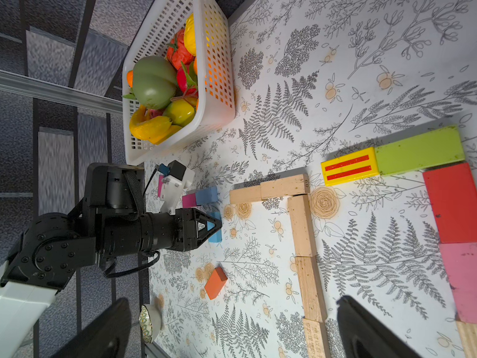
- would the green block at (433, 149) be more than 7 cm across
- No.
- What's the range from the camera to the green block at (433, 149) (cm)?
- 18.9 cm.
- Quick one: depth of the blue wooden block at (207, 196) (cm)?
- 44.0 cm.
